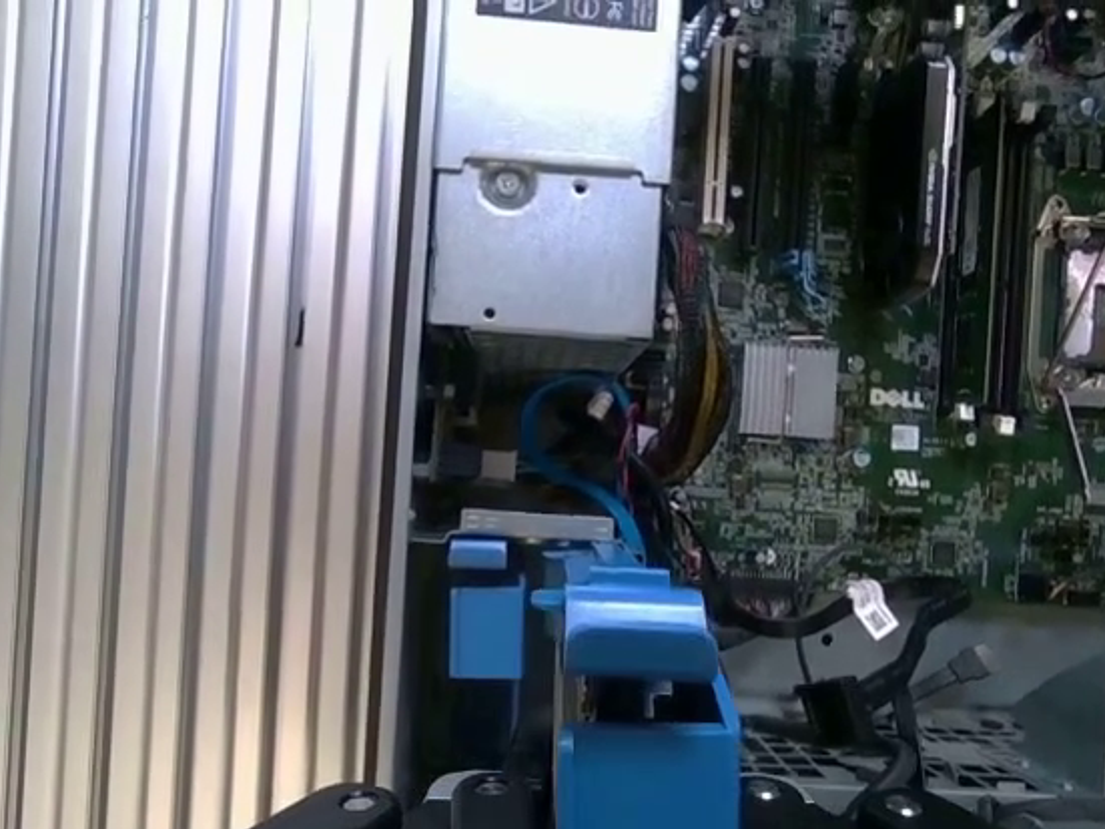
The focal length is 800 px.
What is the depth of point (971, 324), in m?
0.35
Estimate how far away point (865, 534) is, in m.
0.37
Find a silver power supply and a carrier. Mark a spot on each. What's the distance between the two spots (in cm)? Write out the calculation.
Silver power supply: at (552, 223), depth ≈ 21.8 cm
Carrier: at (642, 771), depth ≈ 10.1 cm
Gap across the image ≈ 11.0 cm
Depth gap = 21.8 - 10.1 = 11.7 cm
Total distance = sqrt(gap across the image^2 + depth gap^2) = sqrt(11.0^2 + 11.7^2) = 16.1 cm
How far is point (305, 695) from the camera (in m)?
0.39
